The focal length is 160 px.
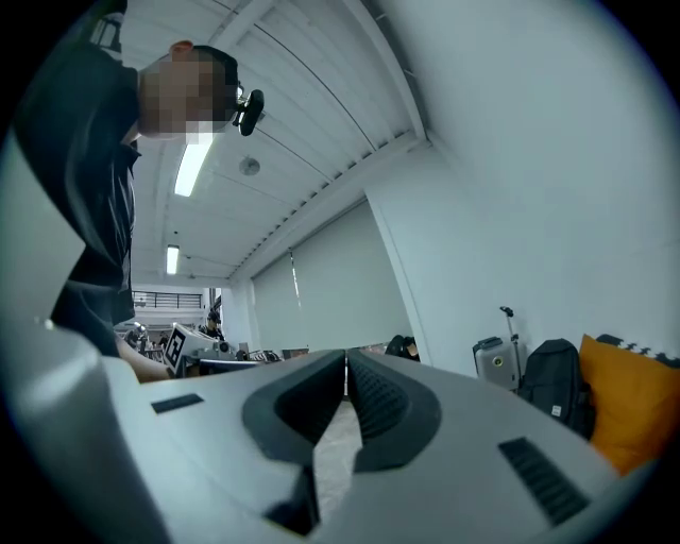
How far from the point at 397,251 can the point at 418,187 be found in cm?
68.9

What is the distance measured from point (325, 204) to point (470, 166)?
1.673 meters

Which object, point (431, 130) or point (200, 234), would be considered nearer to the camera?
point (431, 130)

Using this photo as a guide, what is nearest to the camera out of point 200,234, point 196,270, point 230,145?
point 230,145

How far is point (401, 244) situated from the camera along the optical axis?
4.833 feet

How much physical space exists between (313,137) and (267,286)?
2675 mm

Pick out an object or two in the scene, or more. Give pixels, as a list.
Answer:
- backpack (555,383)

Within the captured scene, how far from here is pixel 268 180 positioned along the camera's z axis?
1714 mm

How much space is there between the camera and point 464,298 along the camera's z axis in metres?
1.112

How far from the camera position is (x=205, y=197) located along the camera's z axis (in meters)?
1.562

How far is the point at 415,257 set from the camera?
1382 mm

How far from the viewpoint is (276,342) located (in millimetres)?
2682

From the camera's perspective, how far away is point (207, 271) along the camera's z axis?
3.117 m

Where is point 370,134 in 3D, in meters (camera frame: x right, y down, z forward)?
(0.296, -1.476, 1.470)

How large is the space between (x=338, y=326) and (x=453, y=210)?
179.2 centimetres

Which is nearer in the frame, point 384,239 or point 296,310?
point 384,239

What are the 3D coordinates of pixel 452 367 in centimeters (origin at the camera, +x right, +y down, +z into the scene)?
(92.5, 85.4, 108.4)

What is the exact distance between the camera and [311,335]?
2207 mm
